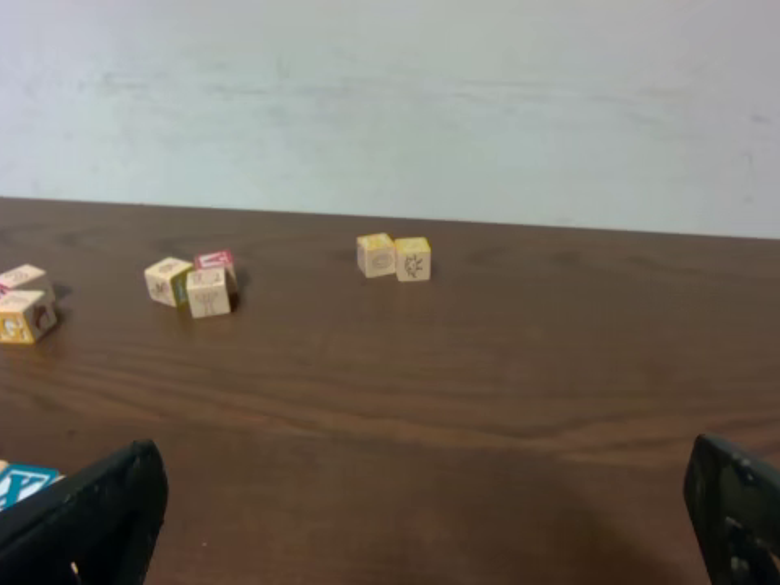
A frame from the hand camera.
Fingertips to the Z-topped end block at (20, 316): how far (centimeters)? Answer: About 41.5 cm from the Z-topped end block at (20, 316).
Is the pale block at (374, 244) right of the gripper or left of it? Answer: Left for the pale block at (374, 244).
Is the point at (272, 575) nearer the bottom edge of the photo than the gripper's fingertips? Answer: Yes.
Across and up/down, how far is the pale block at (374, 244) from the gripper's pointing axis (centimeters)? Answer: The in-plane displacement from the gripper axis to the pale block at (374, 244) amounts to 3.9 cm left and 9.2 cm down.
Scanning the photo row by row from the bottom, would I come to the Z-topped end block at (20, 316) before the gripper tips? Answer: No.
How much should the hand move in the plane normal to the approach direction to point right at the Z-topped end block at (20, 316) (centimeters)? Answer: Aligning the claw with the Z-topped end block at (20, 316) in the end effector's frame takes 29.5 cm left and 10.7 cm down.
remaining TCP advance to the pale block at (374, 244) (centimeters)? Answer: I'd say 38.7 cm.
